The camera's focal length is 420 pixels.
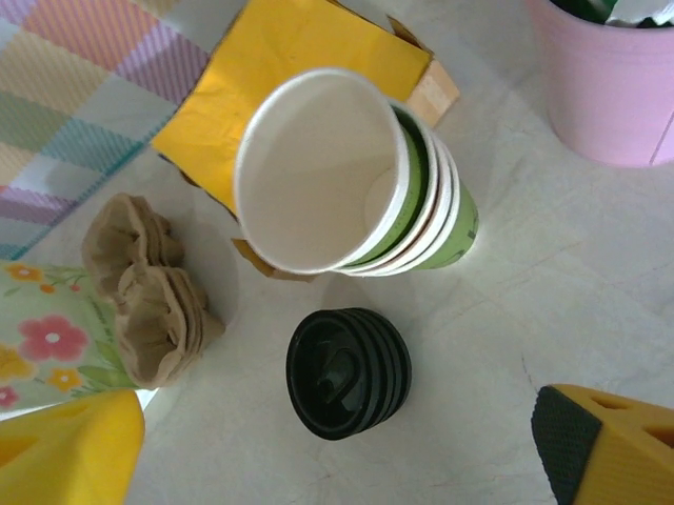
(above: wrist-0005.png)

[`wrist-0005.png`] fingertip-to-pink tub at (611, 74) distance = 16.8 cm.
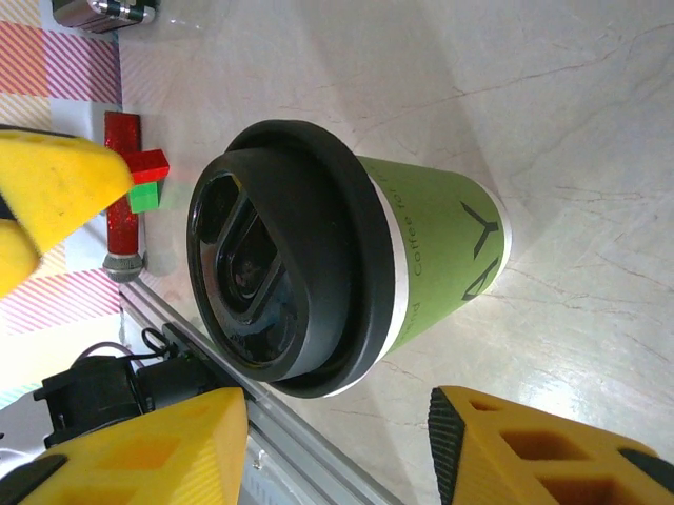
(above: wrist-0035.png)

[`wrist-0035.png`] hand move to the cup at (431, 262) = Right 2.7 cm / up 1.7 cm / forward 4.0 cm.
